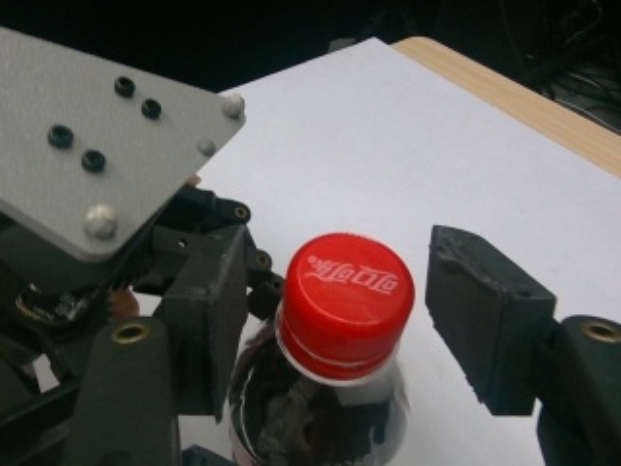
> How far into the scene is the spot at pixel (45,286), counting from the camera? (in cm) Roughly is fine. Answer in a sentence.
As far as I can tell, the spot at pixel (45,286) is 9 centimeters from the camera.
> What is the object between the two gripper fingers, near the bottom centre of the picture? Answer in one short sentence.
It is a plastic cola bottle with a red cap.
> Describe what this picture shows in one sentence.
A dark two-fingered gripper is open around a red-capped cola bottle, with a white sheet on a wooden surface behind it and a grey metal plate at the upper left.
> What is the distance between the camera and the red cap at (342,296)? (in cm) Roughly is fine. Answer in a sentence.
The red cap at (342,296) is at a depth of 10 centimeters.
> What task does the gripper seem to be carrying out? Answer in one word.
Grasping
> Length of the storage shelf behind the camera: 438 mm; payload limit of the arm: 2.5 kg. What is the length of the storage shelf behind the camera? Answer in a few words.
438 mm
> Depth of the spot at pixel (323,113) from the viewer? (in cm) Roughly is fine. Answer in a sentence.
As far as I can tell, the spot at pixel (323,113) is 47 centimeters from the camera.
